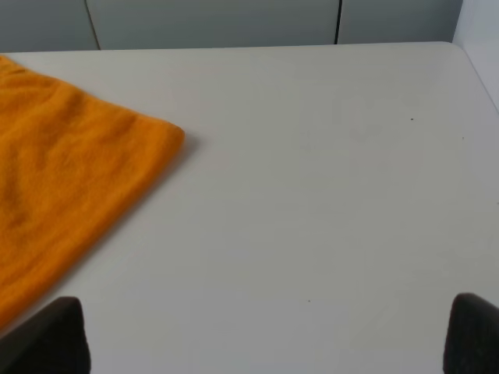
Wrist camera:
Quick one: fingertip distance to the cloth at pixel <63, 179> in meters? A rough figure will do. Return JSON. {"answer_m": 0.37}
